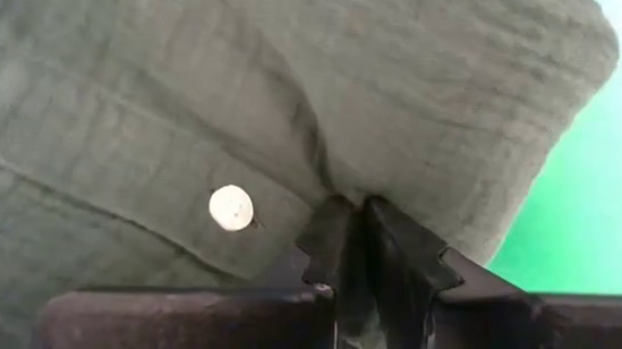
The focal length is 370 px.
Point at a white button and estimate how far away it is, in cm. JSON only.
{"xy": [231, 203], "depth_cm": 10.7}
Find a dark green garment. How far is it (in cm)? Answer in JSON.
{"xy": [299, 70], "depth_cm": 10.5}
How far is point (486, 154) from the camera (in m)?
0.102
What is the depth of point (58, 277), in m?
0.107
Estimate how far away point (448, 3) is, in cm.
10.0
